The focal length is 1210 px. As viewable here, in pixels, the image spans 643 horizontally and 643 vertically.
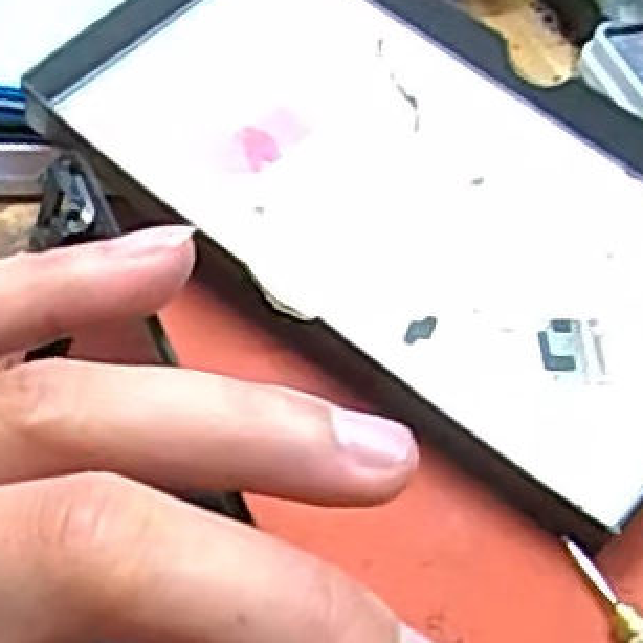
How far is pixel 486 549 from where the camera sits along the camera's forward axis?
0.258 m

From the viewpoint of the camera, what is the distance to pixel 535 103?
32.7 cm

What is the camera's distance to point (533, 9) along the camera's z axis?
0.403 m

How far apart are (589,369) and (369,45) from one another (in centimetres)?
11.1

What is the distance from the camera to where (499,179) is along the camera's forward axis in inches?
12.43

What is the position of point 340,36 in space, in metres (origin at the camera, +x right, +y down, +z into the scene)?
(0.005, -0.079, 0.335)

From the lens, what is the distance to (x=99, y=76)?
0.311 meters

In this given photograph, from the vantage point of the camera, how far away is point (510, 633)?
24.9 cm

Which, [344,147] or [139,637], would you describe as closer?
[139,637]

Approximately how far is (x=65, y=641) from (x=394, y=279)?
0.168 m

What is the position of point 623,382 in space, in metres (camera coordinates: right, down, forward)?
(0.071, 0.014, 0.288)

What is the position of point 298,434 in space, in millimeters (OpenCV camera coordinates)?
(-3, 15, 164)

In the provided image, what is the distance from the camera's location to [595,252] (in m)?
0.304

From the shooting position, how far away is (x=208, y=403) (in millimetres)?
165

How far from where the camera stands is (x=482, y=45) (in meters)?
0.329

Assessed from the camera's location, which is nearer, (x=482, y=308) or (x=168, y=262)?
(x=168, y=262)

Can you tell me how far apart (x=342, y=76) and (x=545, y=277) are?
3.13 inches

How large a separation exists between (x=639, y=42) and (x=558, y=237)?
9.6 centimetres

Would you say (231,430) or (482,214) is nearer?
(231,430)

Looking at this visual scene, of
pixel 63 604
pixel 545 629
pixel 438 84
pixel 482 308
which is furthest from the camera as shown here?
pixel 438 84

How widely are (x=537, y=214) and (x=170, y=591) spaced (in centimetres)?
19.4

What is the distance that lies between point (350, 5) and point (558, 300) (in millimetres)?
107

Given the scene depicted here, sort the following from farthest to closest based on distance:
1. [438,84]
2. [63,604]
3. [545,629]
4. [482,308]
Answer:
[438,84] → [482,308] → [545,629] → [63,604]
